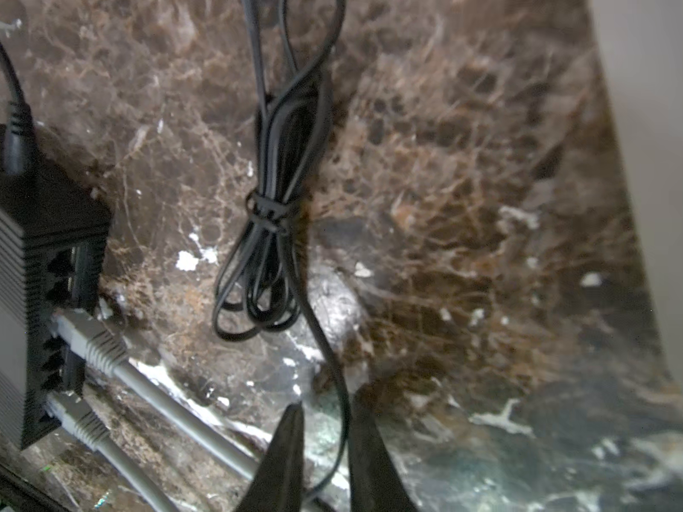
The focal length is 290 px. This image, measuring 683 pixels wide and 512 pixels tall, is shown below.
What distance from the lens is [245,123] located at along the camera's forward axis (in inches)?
3.23

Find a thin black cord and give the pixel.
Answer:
[345, 420]

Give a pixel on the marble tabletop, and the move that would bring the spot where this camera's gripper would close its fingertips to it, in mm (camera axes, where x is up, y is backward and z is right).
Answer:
(449, 177), offset (67, 26, 31)

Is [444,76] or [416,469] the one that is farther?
[416,469]

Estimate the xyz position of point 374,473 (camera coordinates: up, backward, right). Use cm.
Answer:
(-4.6, -6.6, 0.7)

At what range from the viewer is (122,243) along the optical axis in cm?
11.4

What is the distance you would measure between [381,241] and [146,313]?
0.11 meters

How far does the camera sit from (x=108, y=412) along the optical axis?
0.16 meters

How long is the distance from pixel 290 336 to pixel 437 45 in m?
0.09

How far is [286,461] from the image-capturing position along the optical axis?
0.07m

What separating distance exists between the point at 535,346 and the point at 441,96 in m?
0.06

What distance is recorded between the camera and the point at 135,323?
12.5 cm

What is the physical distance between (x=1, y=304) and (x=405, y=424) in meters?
0.16

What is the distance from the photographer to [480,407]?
0.269ft

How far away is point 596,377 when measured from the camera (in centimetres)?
7.1

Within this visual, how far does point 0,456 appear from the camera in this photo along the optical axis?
247 mm

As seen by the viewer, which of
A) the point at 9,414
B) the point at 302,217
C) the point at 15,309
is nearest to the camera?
the point at 302,217

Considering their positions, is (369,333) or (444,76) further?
(369,333)

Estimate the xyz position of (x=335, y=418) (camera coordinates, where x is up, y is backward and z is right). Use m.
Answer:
(-0.053, -0.101, -0.002)
